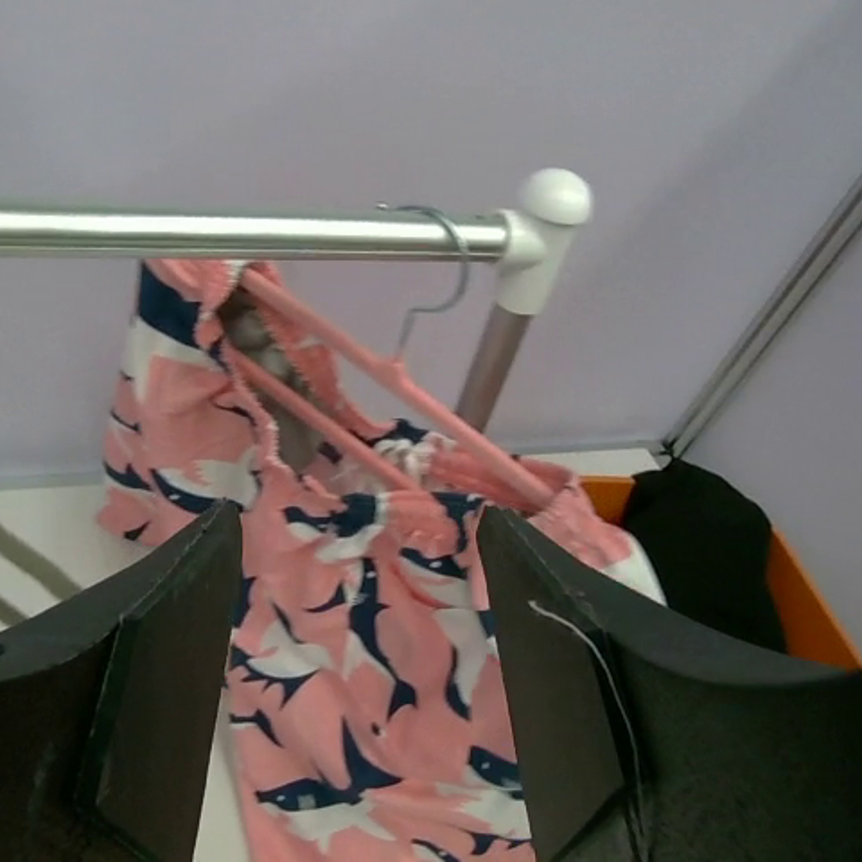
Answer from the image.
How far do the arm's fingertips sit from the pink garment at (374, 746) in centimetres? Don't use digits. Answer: Thirty-eight centimetres
